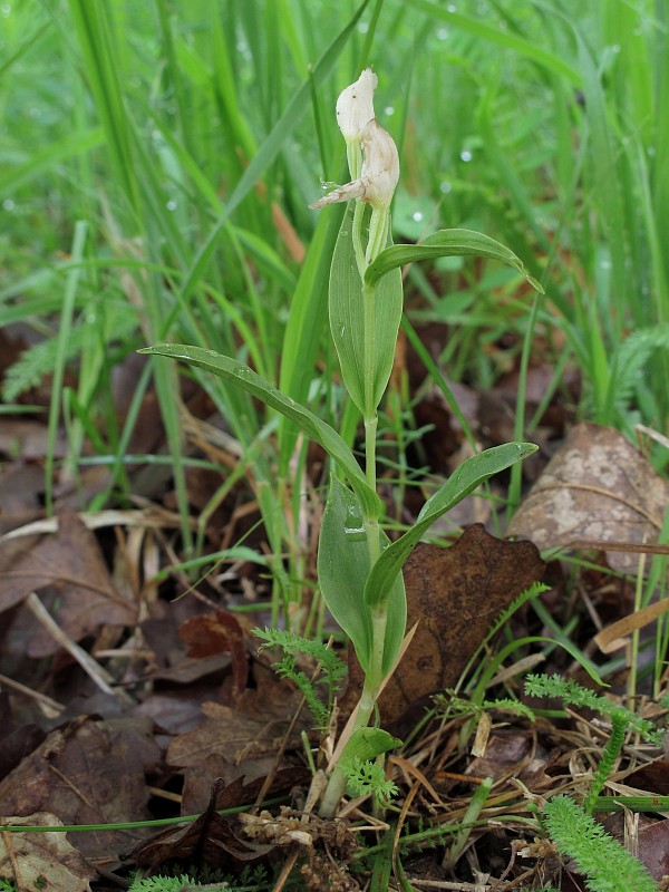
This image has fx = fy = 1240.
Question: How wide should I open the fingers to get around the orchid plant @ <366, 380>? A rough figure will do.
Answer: 9cm

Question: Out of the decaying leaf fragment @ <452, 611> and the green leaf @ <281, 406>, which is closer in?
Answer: the green leaf

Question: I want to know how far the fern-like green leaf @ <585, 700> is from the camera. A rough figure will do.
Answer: 29cm

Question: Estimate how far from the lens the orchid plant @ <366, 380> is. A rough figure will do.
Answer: 27cm

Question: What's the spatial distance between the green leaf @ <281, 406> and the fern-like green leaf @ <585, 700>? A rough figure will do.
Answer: 10cm

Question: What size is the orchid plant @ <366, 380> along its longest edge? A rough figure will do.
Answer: 16cm

